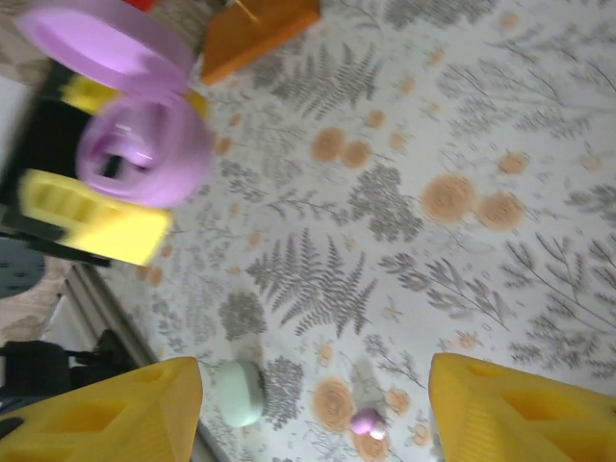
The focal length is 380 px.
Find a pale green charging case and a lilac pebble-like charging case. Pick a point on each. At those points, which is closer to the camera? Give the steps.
Pale green charging case: at (241, 392), depth ~ 34.2 cm
Lilac pebble-like charging case: at (108, 40), depth ~ 11.4 cm
Comparison: 11.4 < 34.2
Closer to the camera: lilac pebble-like charging case
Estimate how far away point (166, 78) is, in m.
0.124
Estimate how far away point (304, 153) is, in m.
0.416
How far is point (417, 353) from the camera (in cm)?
28.5
